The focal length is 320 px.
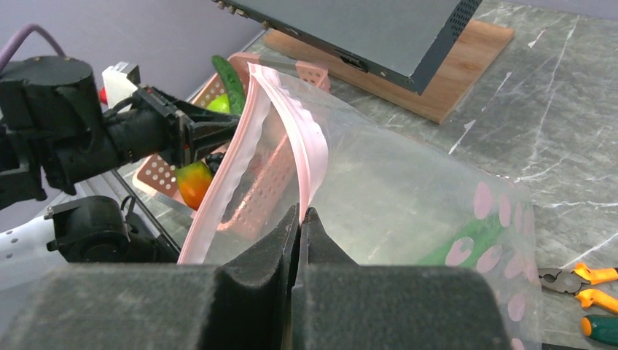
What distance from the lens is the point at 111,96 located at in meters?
0.398

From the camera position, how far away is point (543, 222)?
37.6 centimetres

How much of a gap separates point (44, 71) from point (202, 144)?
162 millimetres

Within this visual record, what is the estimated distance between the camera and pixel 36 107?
0.265 m

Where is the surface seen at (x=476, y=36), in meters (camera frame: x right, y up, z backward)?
(0.278, 0.236, -0.538)

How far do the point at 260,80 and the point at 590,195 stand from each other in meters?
0.431

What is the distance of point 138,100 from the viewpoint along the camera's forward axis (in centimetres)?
37.2

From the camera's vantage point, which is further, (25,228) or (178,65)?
(178,65)

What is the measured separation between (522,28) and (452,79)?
0.560ft

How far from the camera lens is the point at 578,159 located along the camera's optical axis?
40.1 cm

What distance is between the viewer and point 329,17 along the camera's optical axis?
297 mm

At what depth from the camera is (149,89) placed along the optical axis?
384 millimetres

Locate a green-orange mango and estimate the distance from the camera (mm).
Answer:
(193, 183), 472 mm

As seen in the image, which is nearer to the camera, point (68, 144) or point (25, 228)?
point (68, 144)

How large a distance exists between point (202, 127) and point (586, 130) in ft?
1.636

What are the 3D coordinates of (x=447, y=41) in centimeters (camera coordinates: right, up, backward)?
(11.1, 11.1, -26.4)

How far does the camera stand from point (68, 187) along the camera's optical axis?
1.046 ft

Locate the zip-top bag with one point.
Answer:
[408, 197]

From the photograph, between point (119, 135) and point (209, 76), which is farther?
point (209, 76)

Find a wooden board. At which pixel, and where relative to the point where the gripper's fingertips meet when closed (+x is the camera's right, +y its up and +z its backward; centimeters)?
[466,65], offset (25.3, 19.3, -36.2)
